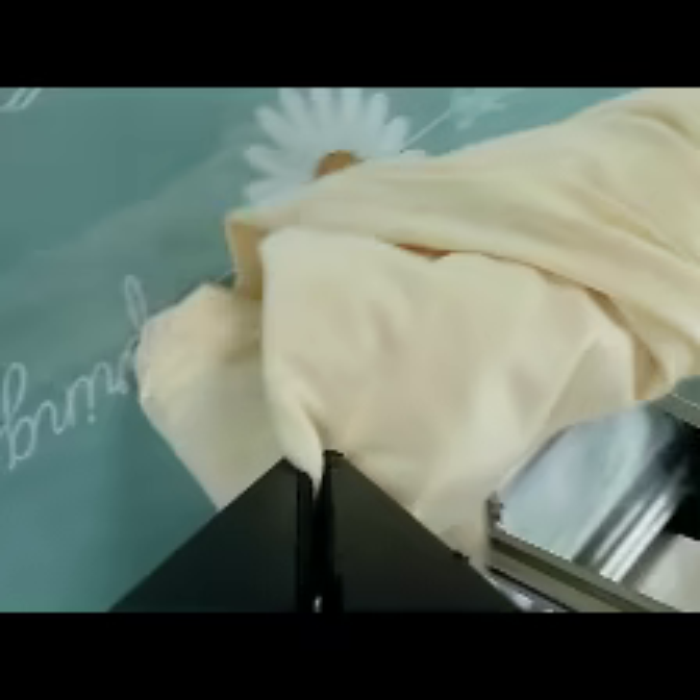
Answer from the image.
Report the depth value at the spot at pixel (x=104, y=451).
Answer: 0.345 meters.
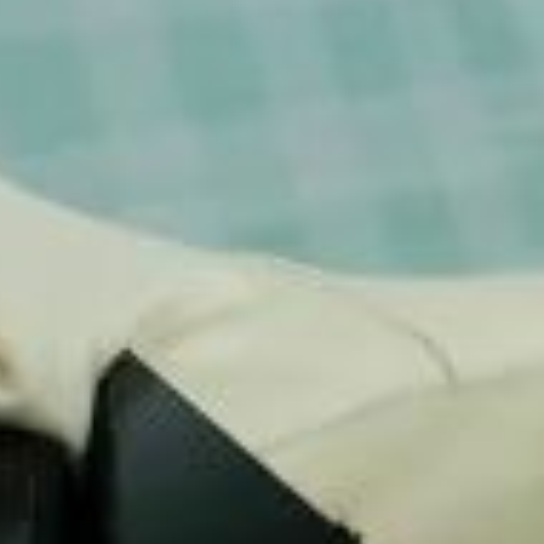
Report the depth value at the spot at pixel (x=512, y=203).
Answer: 0.593 meters.
